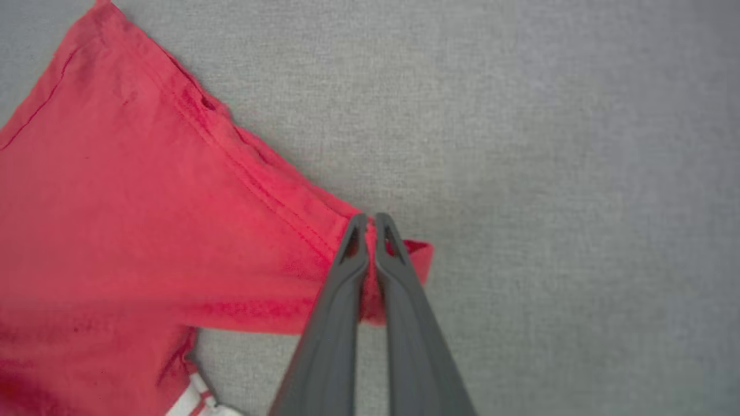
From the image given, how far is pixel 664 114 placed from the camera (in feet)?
0.490

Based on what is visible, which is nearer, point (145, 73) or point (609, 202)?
point (609, 202)

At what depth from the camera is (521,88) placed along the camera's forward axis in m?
0.157

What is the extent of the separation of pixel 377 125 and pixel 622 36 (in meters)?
0.158

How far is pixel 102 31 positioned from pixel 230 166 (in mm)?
153

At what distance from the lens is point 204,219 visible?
0.522ft

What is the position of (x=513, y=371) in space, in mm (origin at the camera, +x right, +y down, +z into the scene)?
(71, 82, 135)

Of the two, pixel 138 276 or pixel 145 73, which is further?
pixel 145 73

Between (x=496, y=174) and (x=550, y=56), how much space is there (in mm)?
80

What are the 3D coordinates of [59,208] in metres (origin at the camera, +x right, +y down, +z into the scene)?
(-0.198, 0.003, 0.171)

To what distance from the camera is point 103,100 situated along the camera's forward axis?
7.07 inches

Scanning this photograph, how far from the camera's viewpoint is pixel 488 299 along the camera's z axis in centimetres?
14.0

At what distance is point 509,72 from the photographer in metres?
0.160

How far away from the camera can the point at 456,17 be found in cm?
17.0

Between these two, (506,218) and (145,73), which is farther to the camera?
(145,73)

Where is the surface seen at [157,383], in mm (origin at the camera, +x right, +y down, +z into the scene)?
(-113, 97, 145)

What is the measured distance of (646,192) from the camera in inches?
5.60

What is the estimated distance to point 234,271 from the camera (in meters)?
0.152

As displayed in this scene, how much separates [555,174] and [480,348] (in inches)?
3.84

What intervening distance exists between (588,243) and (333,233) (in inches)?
5.07

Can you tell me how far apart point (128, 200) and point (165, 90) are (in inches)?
2.84
